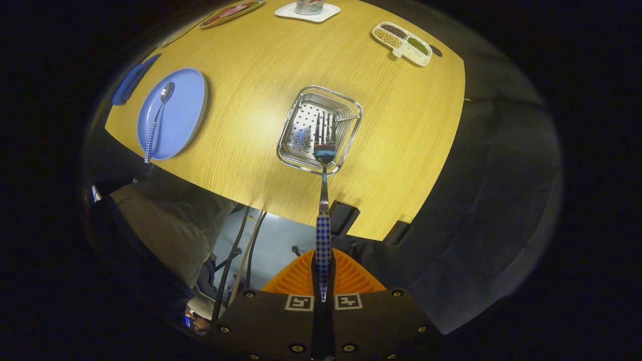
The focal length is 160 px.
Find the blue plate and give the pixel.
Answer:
[183, 110]

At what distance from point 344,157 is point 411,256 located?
0.732 m

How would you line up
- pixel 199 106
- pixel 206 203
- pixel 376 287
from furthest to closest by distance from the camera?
1. pixel 206 203
2. pixel 199 106
3. pixel 376 287

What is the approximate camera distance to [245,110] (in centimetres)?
22.3

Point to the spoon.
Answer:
(156, 120)

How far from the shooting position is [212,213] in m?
0.457

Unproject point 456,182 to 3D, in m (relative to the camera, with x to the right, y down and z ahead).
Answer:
(0.633, -0.024, 0.604)

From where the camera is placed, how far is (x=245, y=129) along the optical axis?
237mm

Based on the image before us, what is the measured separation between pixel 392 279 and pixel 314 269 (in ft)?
2.837

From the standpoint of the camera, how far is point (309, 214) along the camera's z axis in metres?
0.324

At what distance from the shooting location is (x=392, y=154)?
0.306 meters

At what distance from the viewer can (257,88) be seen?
211 millimetres

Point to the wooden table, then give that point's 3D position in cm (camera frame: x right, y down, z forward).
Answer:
[251, 100], at (-12.3, -16.5, 21.8)

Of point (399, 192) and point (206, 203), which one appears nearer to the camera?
point (399, 192)

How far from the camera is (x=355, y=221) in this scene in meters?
0.352

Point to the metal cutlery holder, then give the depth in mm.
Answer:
(301,98), 231 mm

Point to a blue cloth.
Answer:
(131, 80)

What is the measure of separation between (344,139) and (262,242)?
1.166 m

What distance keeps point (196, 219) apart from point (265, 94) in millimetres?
419

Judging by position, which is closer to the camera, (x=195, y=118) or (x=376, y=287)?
(x=376, y=287)

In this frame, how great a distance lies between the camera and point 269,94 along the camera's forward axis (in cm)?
22.0

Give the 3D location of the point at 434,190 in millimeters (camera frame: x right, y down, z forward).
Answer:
(563, 22, 711)

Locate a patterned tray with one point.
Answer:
[230, 12]
